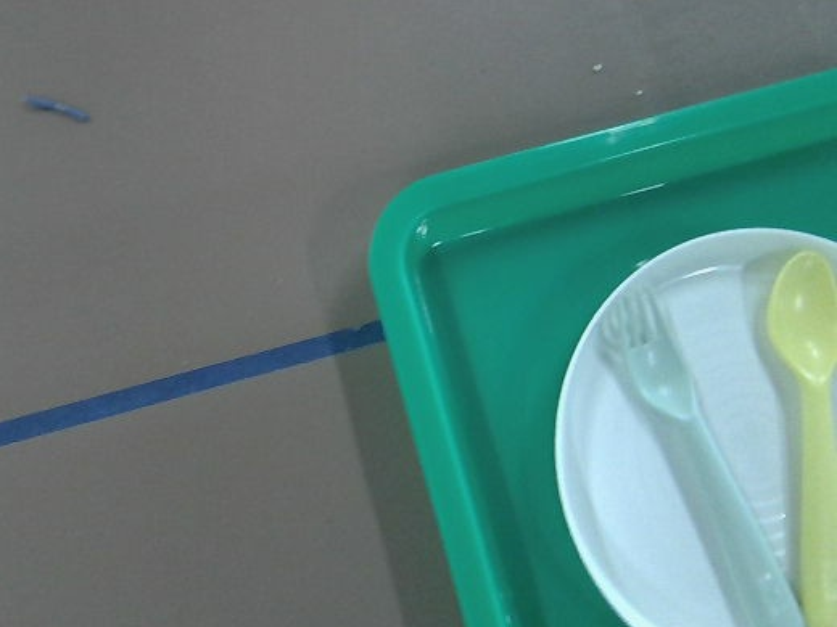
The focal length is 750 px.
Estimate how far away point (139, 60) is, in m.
0.353
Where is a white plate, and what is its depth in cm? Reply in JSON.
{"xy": [628, 518], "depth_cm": 31.9}
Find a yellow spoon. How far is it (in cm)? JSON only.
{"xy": [802, 301], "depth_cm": 33.1}
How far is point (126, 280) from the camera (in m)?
0.337
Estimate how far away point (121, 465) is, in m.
0.325
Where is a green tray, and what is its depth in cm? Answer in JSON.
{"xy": [499, 256], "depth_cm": 34.2}
